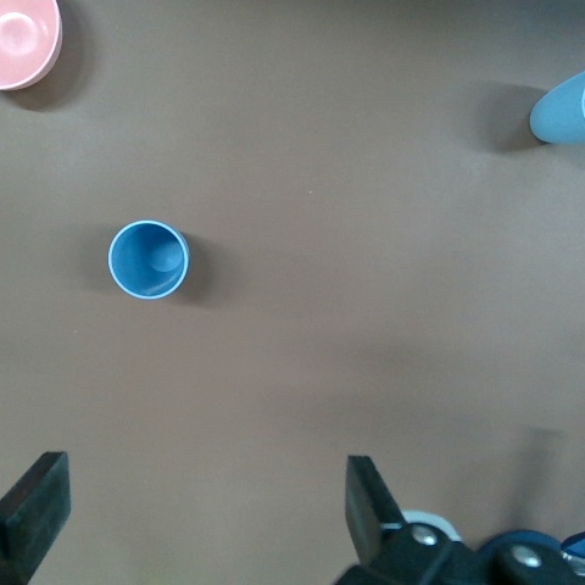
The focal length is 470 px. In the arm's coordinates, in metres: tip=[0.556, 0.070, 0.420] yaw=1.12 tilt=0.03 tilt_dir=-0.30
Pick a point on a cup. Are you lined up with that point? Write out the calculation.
Cup: pixel (149, 250)
Spot straight below the gripper: (229, 293)
Error right in the image ~ -0.096 m
Error up in the image ~ 0.056 m
Image right, in the arm's axes = (cos(yaw), sin(yaw)) = (cos(1.12), sin(1.12)) = (0.436, 0.900)
Image up, in the arm's axes = (-sin(yaw), cos(yaw)) = (-0.900, 0.436)
Move = error right * image right + error up * image up = -0.096 * (0.436, 0.900) + 0.056 * (-0.900, 0.436) = (-0.092, -0.062) m
Target = tip + move = (0.556, 0.070) + (-0.092, -0.062) = (0.464, 0.008) m
Distance to move = sqrt((-0.092)**2 + (-0.062)**2) = 0.111 m
Lined up (within 0.02 m)? 0.111 >= 0.02, so no
